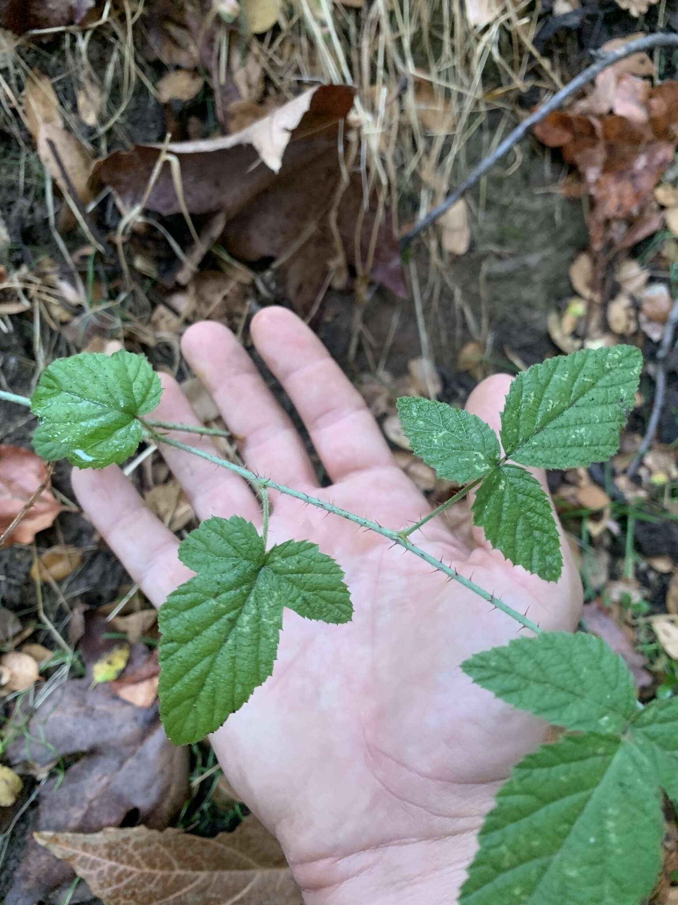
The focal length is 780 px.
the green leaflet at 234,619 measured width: 4.2 centimetres
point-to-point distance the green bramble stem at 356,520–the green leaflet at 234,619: 5.9 centimetres
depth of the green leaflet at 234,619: 28.9 centimetres
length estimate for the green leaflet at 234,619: 8.2 centimetres
